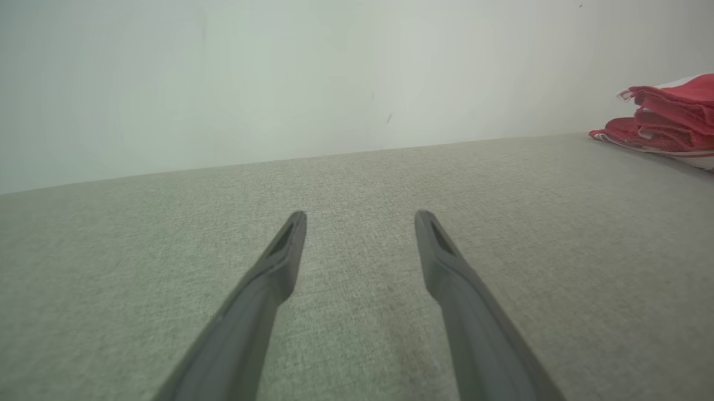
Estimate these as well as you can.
Tell me which of the surface at (x=102, y=372) and the surface at (x=204, y=68) is more distant from the lens.
Answer: The surface at (x=204, y=68)
What is the distance between the camera and the pale wall located at (x=279, y=72) in m?
Answer: 0.398 m
Is the surface at (x=656, y=185) or the surface at (x=405, y=303) the nearer one?
Answer: The surface at (x=405, y=303)
Okay, the surface at (x=548, y=226) versus the surface at (x=309, y=285): which one's closer to the camera?
Answer: The surface at (x=309, y=285)
Work out how far the surface at (x=309, y=285) is from the pale wall located at (x=279, y=72). Use m.
Answer: 0.372 m
